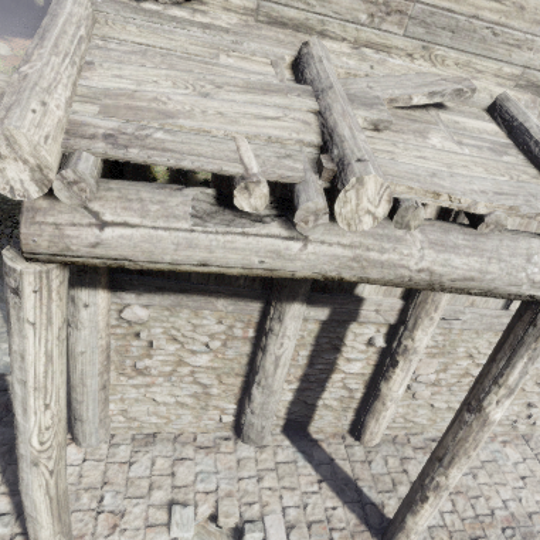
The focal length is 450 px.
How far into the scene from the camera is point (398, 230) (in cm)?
354

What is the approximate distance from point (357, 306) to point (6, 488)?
555 cm

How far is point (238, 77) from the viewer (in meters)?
4.09

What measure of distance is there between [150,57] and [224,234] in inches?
76.3

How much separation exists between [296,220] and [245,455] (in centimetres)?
538

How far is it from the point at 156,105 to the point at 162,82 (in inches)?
14.9

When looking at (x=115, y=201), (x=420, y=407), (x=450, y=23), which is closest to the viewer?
(x=115, y=201)

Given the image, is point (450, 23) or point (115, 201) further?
point (450, 23)

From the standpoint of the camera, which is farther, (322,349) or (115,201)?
(322,349)

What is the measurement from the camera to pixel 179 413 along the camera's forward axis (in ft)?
23.7

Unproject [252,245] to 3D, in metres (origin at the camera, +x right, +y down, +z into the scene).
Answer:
(-0.11, -0.15, 3.27)

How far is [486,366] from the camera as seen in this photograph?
4696mm

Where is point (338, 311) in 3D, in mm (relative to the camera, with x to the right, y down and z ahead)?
(989, 618, 6455)

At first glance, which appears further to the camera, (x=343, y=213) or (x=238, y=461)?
(x=238, y=461)

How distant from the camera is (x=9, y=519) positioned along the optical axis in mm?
5752

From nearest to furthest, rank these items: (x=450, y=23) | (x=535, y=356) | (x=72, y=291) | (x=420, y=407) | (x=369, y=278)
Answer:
(x=369, y=278), (x=535, y=356), (x=450, y=23), (x=72, y=291), (x=420, y=407)

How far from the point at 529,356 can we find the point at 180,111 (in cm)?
388

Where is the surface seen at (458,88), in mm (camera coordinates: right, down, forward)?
(1866, -1753, 4631)

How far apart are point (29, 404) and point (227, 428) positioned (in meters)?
4.35

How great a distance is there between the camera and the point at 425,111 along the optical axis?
478cm

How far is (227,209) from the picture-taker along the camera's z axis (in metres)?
3.39

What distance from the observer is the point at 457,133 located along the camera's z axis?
4.55 m

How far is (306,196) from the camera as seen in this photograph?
3.18 meters
